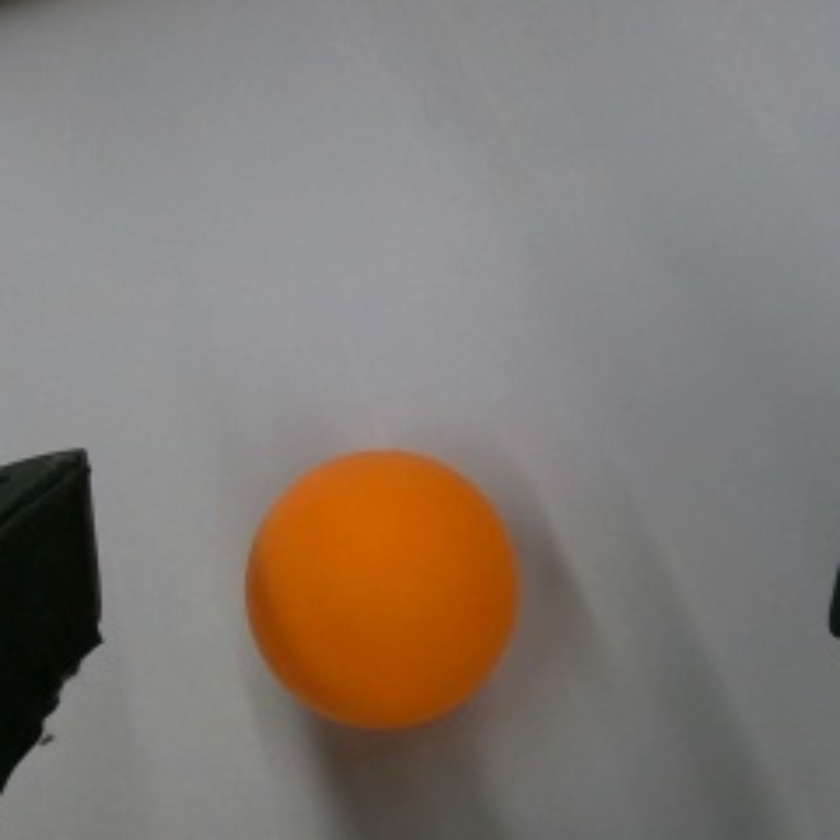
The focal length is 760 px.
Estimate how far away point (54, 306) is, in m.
0.160
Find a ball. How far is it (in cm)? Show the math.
Location: (383, 582)
Edges: (383, 449), (383, 729)
Span in the image = 729 - 449 = 280 px
Real span ≈ 3.9 cm
Depth = focal length * real span / span in the image = 760 * 3.9 / 280 = 10.6 cm
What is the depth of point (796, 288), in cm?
14.7
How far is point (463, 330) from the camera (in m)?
0.150
